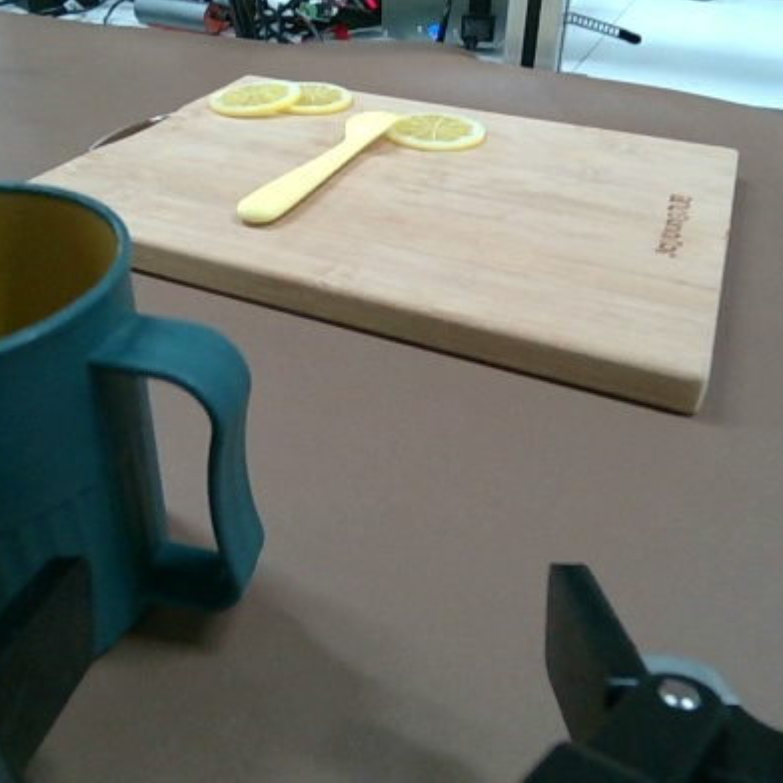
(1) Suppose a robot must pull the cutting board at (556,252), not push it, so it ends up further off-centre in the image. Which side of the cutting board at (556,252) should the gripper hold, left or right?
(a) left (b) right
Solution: b
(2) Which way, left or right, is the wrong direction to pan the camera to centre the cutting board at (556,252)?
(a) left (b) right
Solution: a
